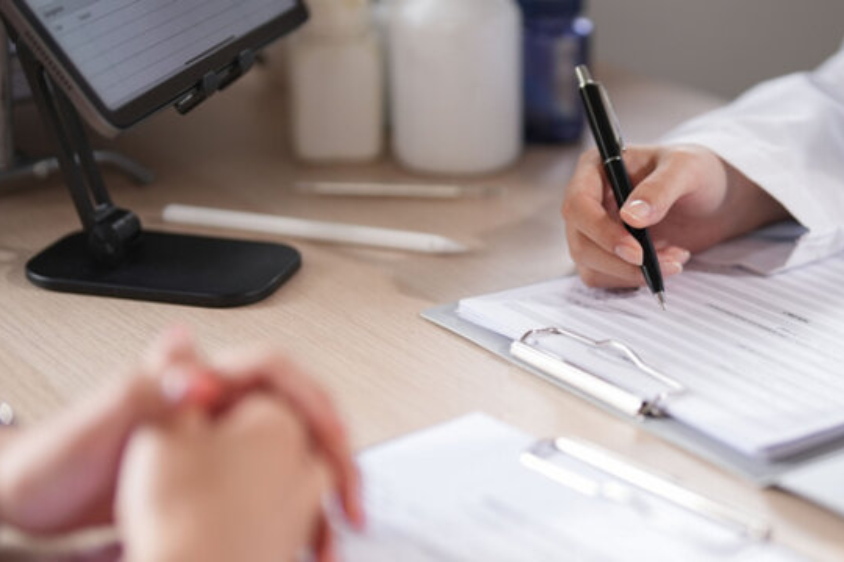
the white pencil at x=311, y=228 major axis length (cm) ... 16
depth to the clipboard at x=671, y=389 (cm) ... 86
grip width for the white pencil at x=311, y=228 (cm) ... 1
camera range to the black tablet stand (cm) ... 98
required jaw opening for the black pen at x=618, y=169 (cm) ... 1
more distant: the white pencil at x=311, y=228 or the metal clip on clipboard at x=633, y=483 ... white pencil
